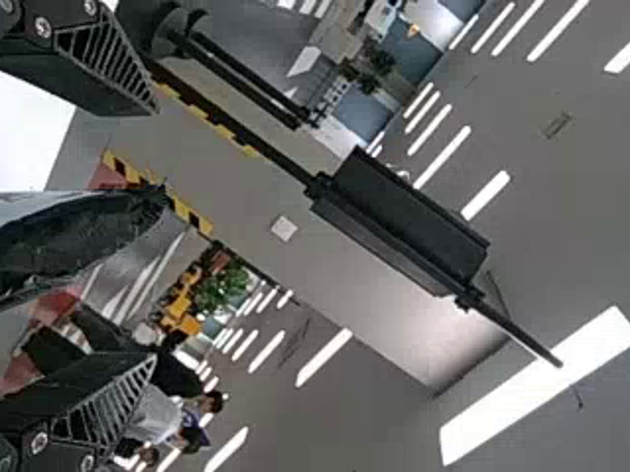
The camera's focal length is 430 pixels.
Check whether the distance from the camera to the spot at column 420, row 38 is below 6 metres.
no
Check whether the distance from the camera to the spot at column 449, row 201 is below 3 metres.
no
Check whether the distance from the camera to the spot at column 107, row 299 is below 3 metres.
no
Check whether the distance from the camera to the spot at column 321, row 20 is below 4 metres.
no
Check whether the distance from the camera to the spot at column 262, row 236 is below 5 metres.
yes
